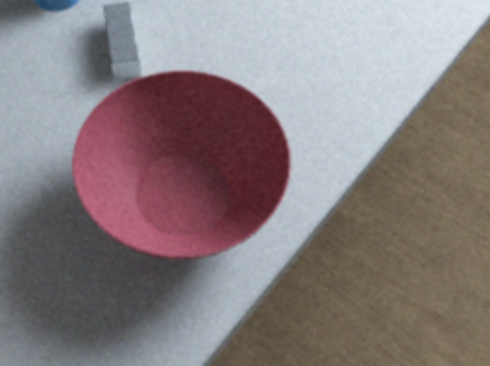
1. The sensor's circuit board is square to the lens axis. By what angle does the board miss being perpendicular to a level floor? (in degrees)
60
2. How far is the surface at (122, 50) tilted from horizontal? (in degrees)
1
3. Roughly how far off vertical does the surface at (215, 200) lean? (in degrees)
90
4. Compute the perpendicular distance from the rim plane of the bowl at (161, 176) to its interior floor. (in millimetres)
48
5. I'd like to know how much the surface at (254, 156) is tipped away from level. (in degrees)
51
